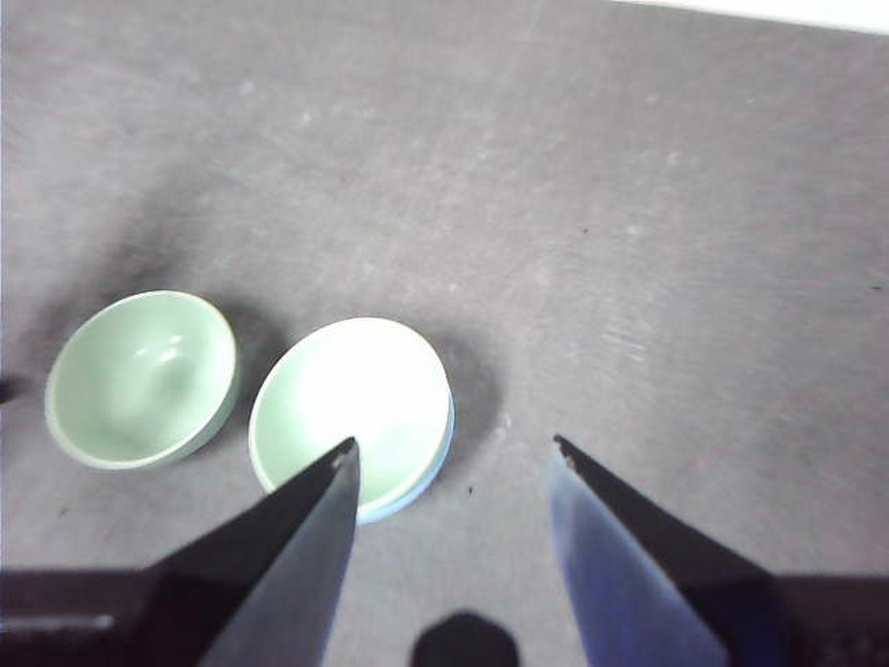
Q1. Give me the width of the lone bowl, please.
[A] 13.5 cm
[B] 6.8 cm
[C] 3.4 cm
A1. A

